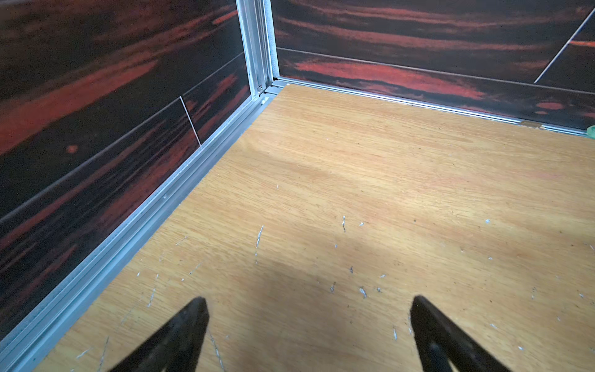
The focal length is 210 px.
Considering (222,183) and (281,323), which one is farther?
(222,183)

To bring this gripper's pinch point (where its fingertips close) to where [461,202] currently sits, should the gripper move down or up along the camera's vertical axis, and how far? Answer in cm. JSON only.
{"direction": "up", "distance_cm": 3.5}

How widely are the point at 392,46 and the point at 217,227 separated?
37.0 centimetres

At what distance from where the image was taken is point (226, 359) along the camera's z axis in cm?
14.4

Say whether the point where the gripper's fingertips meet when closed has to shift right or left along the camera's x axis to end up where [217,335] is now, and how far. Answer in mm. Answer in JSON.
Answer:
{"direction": "left", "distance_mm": 63}

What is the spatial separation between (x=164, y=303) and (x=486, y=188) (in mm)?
340

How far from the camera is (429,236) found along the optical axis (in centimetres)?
20.1

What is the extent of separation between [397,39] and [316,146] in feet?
0.725

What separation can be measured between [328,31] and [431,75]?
18.9 centimetres

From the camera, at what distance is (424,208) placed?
22.0 centimetres

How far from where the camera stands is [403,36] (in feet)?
1.081

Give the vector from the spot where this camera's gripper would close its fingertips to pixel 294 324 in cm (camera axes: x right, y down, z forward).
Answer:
(-0.7, 4.6, 6.1)

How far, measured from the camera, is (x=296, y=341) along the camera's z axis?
150 mm

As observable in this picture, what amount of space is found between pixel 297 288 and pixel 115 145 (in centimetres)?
24.3

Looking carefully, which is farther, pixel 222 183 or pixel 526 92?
pixel 526 92

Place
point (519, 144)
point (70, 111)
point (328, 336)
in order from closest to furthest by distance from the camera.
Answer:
point (328, 336) < point (70, 111) < point (519, 144)

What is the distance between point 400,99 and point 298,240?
337 millimetres

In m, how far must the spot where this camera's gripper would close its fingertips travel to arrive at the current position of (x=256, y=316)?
0.086

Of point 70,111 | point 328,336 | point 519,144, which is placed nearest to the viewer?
point 328,336

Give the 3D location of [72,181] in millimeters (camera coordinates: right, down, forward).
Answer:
(-224, -6, 202)

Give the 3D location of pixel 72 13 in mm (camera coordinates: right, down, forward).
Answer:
(-191, -134, 172)

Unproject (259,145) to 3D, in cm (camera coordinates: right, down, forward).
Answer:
(-6.1, -5.4, 28.8)

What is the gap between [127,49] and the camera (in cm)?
21.4

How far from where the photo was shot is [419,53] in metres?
0.336

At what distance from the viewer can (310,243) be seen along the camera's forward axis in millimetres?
197

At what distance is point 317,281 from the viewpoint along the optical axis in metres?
0.175

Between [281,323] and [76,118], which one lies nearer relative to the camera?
[281,323]
